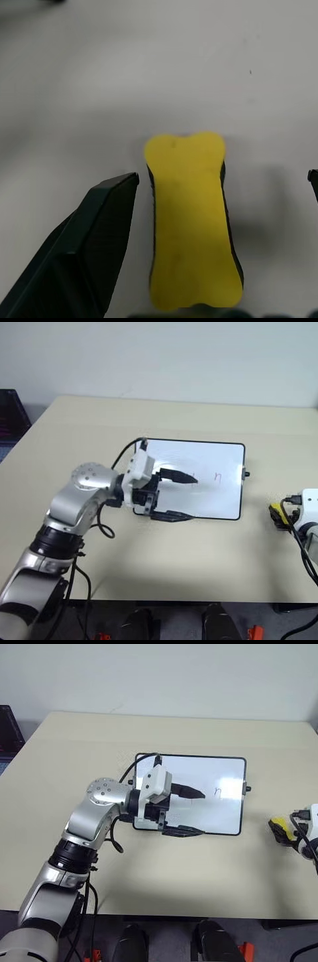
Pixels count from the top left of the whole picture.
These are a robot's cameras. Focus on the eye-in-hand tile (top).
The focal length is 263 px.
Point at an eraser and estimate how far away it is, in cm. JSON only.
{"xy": [192, 219], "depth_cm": 10.3}
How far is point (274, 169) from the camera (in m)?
0.129
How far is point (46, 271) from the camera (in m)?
0.055
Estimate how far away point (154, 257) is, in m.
0.098
